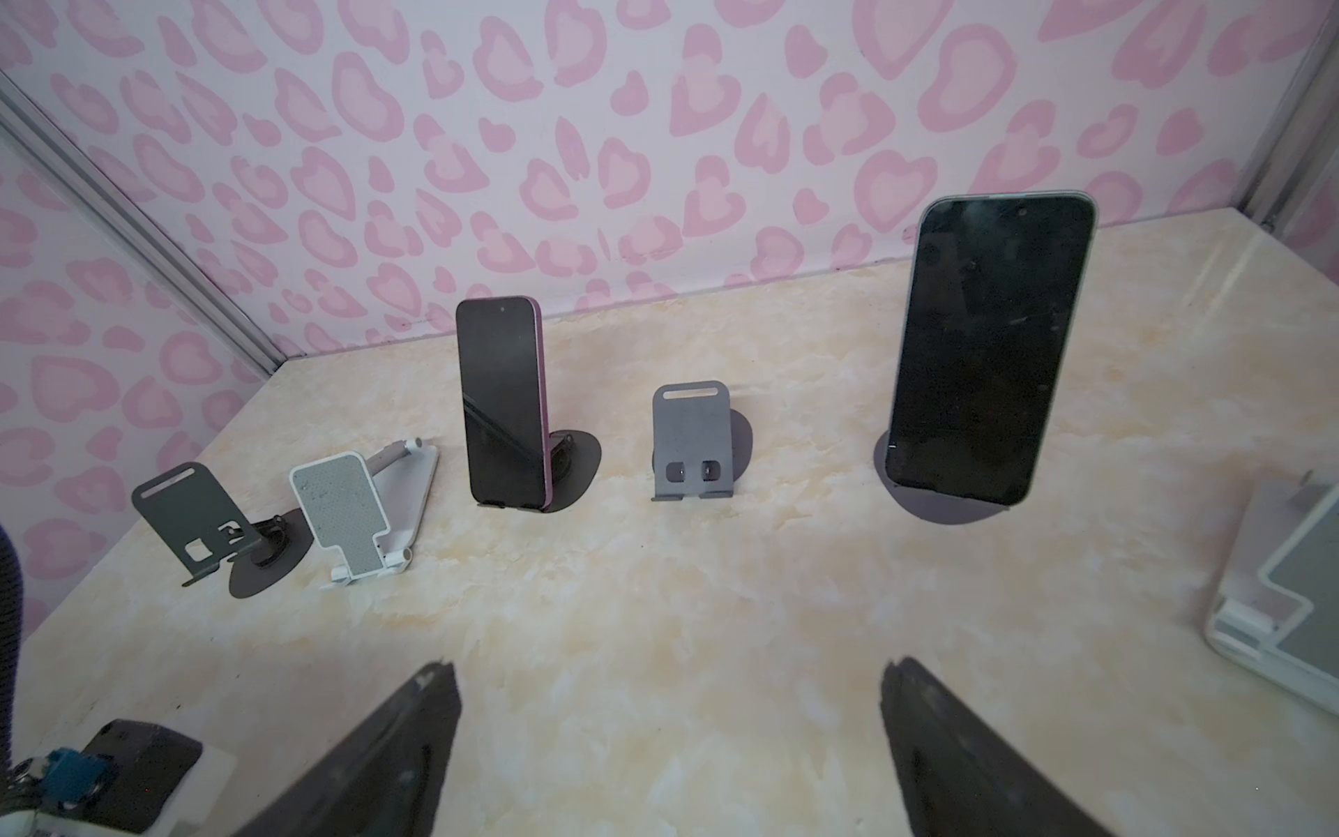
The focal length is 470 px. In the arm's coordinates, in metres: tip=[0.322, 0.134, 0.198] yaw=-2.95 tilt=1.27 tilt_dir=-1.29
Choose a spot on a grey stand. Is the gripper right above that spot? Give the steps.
Grey stand: at (704, 434)
Going straight down, the gripper lands at: (772, 822)
Offset right in the image: about -0.010 m
Offset up in the image: about 0.206 m
Image right, in the arm's axes = (cos(yaw), sin(yaw)) = (cos(-2.95), sin(-2.95)) = (-0.982, -0.190)
Image up, in the arm's axes = (-sin(yaw), cos(yaw)) = (0.190, -0.982)
Move = offset right * image right + offset up * image up = -0.010 * (-0.982, -0.190) + 0.206 * (0.190, -0.982) = (0.049, -0.200) m
New position = tip + move = (0.322, 0.134) + (0.049, -0.200) = (0.371, -0.066) m
Distance to move = sqrt(0.049^2 + (-0.200)^2) = 0.206 m
Lined up (within 0.02 m)? 0.206 >= 0.02, so no
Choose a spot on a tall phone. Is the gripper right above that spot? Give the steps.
Tall phone: at (1001, 248)
Going straight down, the gripper lands at: (772, 822)
Offset right in the image: about 0.157 m
Offset up in the image: about 0.180 m
Image right, in the arm's axes = (cos(yaw), sin(yaw)) = (cos(-2.95), sin(-2.95)) = (-0.982, -0.190)
Image up, in the arm's axes = (-sin(yaw), cos(yaw)) = (0.190, -0.982)
Move = offset right * image right + offset up * image up = 0.157 * (-0.982, -0.190) + 0.180 * (0.190, -0.982) = (-0.120, -0.207) m
New position = tip + move = (0.322, 0.134) + (-0.120, -0.207) = (0.202, -0.073) m
Distance to move = sqrt((-0.120)^2 + (-0.207)^2) = 0.239 m
Lined up (within 0.02 m)? 0.239 >= 0.02, so no
